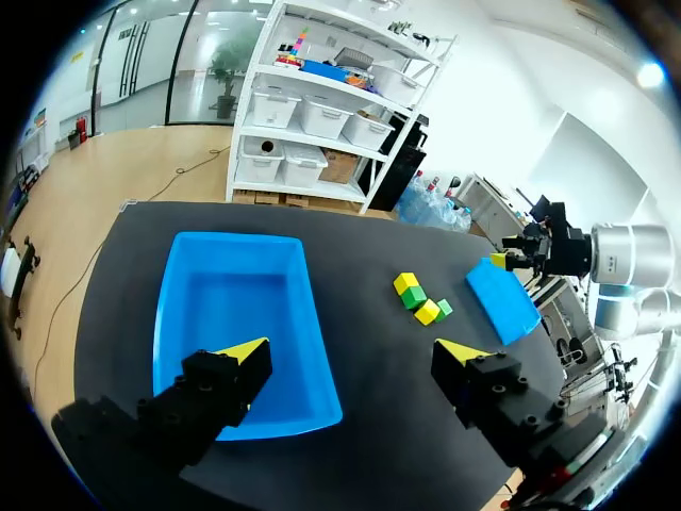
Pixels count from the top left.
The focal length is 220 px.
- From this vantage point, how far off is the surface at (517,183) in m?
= 2.55
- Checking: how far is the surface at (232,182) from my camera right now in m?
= 1.32
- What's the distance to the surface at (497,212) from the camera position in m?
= 2.50
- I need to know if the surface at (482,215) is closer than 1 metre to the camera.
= nope
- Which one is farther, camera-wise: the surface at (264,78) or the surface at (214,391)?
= surface at (264,78)
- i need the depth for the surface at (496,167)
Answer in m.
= 2.38
